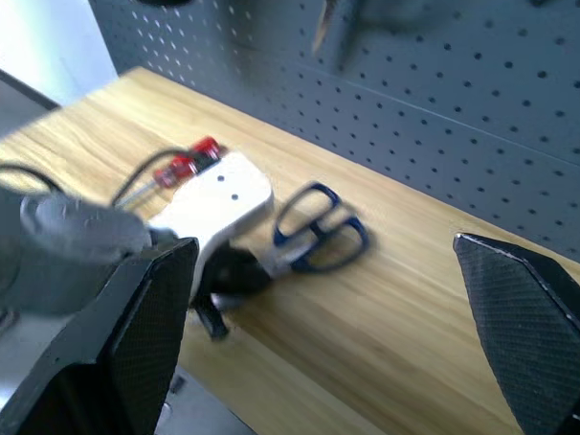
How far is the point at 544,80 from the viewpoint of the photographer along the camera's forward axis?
0.294 metres

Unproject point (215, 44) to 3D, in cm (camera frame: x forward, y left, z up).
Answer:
(49.9, 9.9, 23.1)

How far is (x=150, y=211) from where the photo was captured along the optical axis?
414 millimetres

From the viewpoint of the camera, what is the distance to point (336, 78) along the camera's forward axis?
41.8 centimetres

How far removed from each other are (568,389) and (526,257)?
25mm

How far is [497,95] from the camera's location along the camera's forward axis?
12.75 inches

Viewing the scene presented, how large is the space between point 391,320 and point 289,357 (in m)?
0.094

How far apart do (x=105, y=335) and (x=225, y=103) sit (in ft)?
1.796

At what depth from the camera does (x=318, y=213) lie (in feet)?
1.323

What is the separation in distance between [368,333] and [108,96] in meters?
0.510

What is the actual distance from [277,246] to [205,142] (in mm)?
179

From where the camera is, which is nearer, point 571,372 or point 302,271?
point 571,372

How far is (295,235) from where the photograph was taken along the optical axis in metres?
0.382

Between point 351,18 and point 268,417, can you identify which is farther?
point 351,18

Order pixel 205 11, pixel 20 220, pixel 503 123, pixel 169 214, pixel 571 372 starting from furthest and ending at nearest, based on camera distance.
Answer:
pixel 205 11, pixel 503 123, pixel 169 214, pixel 20 220, pixel 571 372

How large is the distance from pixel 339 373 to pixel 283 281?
9.7 centimetres

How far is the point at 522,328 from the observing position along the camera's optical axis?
7.5cm

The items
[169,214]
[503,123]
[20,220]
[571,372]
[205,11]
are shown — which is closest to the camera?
[571,372]

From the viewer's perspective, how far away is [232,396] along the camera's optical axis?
0.958ft

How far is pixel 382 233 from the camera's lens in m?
0.383

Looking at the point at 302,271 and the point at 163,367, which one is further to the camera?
the point at 302,271

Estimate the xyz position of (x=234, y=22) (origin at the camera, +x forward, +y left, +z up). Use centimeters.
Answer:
(45.2, 6.8, 23.6)

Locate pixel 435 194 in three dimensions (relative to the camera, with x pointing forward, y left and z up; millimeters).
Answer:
(439, -171, 26)
